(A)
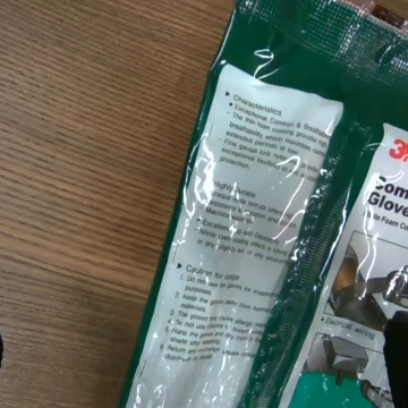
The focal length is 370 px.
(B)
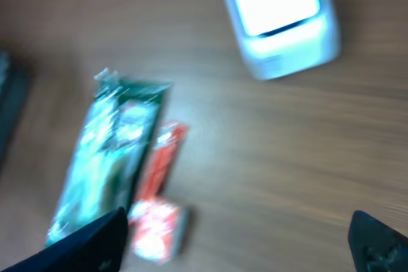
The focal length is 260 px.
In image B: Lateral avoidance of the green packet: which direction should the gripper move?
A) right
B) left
A
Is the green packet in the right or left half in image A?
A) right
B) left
A
